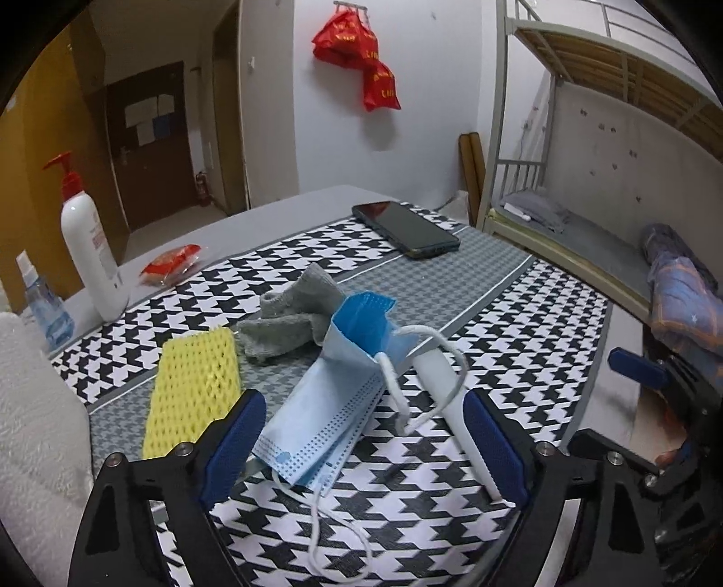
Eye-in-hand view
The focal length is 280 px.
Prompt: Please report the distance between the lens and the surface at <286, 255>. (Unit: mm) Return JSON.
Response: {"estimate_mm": 309}

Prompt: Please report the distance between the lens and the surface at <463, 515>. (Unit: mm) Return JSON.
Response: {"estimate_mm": 110}

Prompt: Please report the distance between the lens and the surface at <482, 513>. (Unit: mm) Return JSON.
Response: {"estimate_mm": 110}

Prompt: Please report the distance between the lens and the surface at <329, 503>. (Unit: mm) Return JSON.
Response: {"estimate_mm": 119}

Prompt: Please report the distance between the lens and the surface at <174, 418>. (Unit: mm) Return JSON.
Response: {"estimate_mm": 135}

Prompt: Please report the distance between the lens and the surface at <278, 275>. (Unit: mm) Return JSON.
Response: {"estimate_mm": 276}

